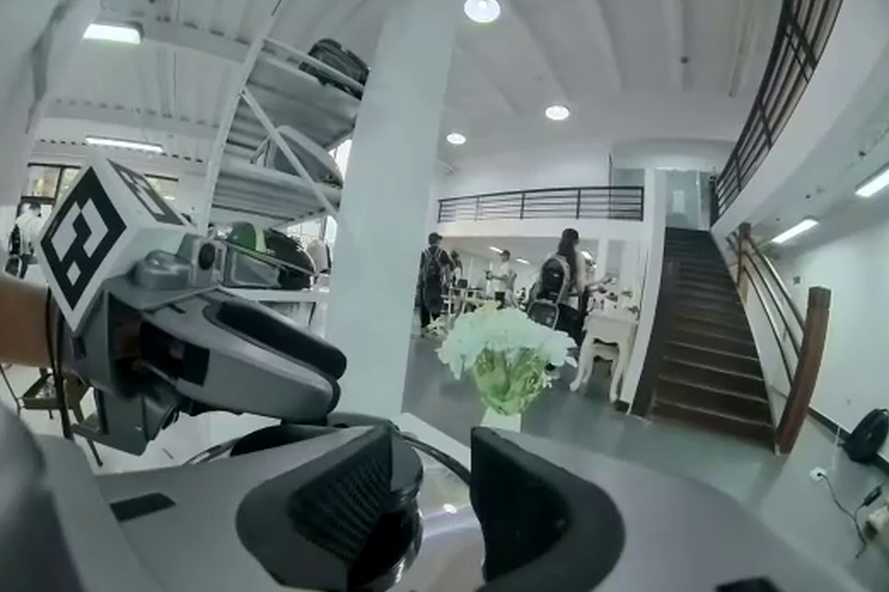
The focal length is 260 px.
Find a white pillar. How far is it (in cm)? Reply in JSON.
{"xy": [396, 140], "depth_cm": 82.2}
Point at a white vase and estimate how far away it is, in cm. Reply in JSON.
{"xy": [505, 422], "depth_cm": 33.3}
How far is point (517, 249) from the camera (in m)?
6.760
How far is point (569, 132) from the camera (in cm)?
566.7
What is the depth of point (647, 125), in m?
4.342
